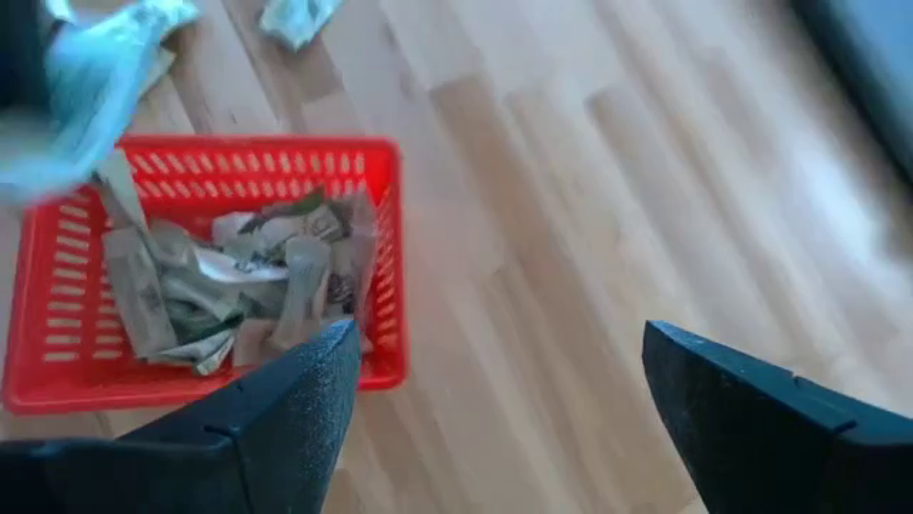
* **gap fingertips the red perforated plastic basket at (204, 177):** 191 mm.
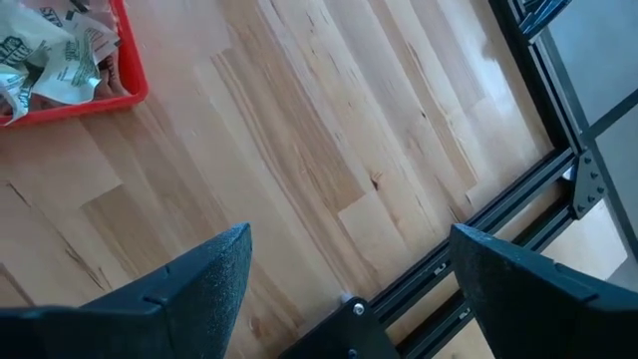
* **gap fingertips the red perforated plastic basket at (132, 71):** 208 mm.
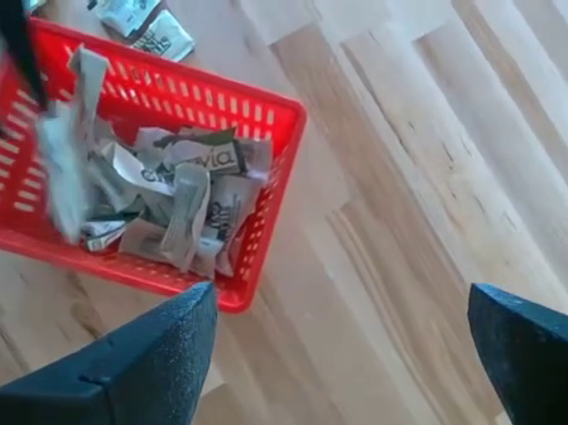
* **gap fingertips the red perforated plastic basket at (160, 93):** 175 mm.
